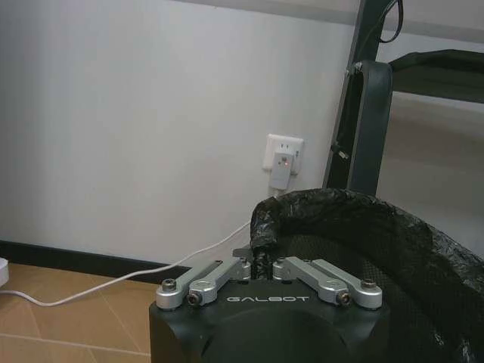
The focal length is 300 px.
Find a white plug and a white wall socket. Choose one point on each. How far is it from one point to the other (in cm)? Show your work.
White plug: at (283, 160), depth ~ 67.7 cm
White wall socket: at (284, 144), depth ~ 69.8 cm
Gap across the image ~ 4.1 cm
Depth gap = 69.8 - 67.7 = 2.1 cm
Distance = sqrt(gap across the image**2 + depth gap**2) = sqrt(4.1**2 + 2.1**2) = 4.6 cm
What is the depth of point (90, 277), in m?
0.785
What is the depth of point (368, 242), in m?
0.288
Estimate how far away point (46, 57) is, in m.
0.676
